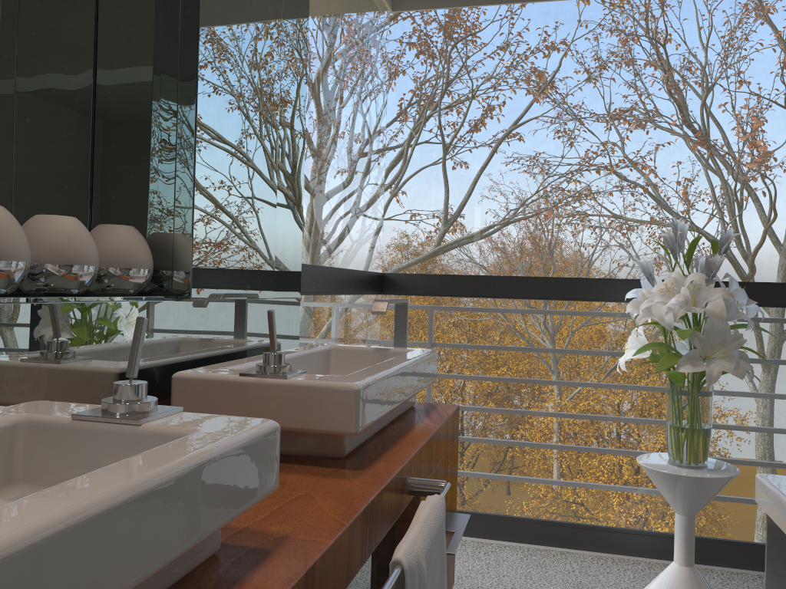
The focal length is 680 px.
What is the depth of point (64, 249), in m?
1.063
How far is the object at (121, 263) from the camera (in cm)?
128.1
